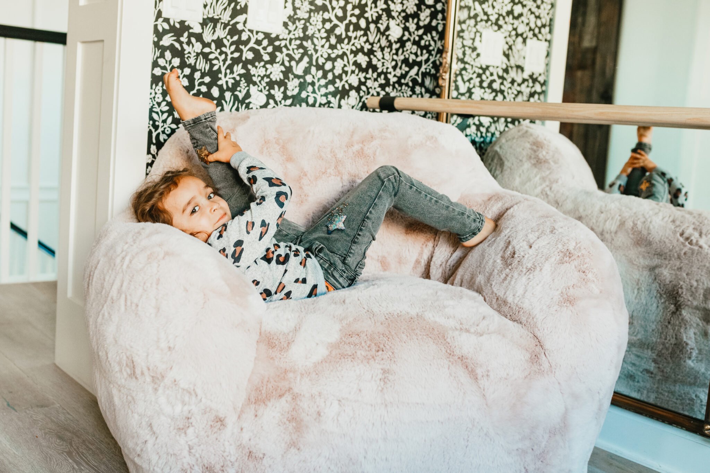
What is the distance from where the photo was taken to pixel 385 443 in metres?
1.08

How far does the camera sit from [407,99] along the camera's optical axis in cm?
223

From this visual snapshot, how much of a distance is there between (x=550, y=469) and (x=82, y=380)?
1433 mm

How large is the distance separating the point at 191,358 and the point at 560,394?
714mm

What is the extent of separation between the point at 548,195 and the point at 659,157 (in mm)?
353

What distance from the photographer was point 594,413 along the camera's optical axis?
1250 mm

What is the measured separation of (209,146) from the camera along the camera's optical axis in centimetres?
163

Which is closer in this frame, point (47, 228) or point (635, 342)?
point (635, 342)

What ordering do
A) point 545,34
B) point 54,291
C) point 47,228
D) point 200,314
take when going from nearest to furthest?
point 200,314 → point 545,34 → point 54,291 → point 47,228

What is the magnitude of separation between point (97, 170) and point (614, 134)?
162cm

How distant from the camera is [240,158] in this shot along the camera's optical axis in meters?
1.62

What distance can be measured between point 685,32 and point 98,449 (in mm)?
1993

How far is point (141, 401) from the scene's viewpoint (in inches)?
42.9

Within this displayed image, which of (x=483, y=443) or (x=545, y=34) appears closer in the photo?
(x=483, y=443)

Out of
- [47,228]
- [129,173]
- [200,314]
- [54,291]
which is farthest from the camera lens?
[47,228]

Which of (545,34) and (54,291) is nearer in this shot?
(545,34)

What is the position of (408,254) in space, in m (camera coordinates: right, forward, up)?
(0.16, 1.80, -0.05)

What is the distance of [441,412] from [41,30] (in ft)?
8.65

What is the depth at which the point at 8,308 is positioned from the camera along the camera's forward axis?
101 inches

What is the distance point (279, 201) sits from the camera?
5.08 feet

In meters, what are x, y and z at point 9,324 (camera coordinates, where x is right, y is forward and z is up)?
(-1.35, 2.37, -0.34)

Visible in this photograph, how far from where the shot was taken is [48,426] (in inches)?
63.6

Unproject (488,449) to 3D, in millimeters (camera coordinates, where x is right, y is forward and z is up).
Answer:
(253, 1146, -403)
